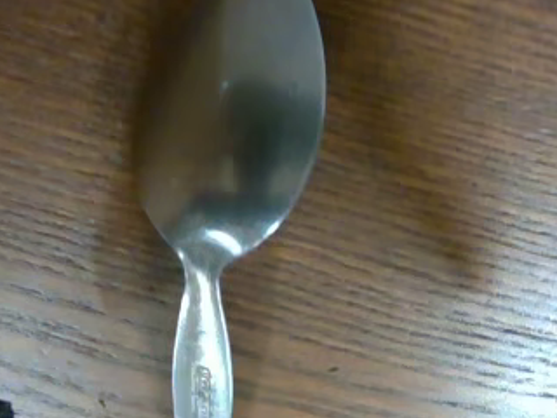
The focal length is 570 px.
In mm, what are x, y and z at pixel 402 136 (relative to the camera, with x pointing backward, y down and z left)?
(-94, -12, -21)

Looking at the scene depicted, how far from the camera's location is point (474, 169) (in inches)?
3.80

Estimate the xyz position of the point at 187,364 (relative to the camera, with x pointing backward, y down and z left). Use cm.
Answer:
(-10.8, 3.0, 1.8)

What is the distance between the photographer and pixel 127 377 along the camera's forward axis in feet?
0.389

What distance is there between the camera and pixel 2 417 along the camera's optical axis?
91 mm

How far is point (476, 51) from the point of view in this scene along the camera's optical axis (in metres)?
0.088

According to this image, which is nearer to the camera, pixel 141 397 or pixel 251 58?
pixel 251 58

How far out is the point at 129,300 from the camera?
110 mm

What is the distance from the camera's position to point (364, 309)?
0.109 m

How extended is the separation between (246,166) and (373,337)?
0.048 m

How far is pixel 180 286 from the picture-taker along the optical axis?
4.27 inches

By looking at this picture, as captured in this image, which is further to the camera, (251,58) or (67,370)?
(67,370)

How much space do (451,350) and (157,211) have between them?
6.5 cm

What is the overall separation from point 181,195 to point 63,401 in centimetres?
6.4

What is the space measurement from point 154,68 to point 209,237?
2.8cm

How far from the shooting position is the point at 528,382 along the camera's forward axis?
116 mm

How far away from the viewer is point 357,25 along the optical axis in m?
0.087

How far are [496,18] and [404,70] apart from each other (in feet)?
0.051

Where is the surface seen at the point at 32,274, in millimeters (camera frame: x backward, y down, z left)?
(-108, 13, 47)

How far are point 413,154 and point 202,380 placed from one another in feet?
0.192

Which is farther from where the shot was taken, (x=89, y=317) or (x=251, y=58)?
(x=89, y=317)
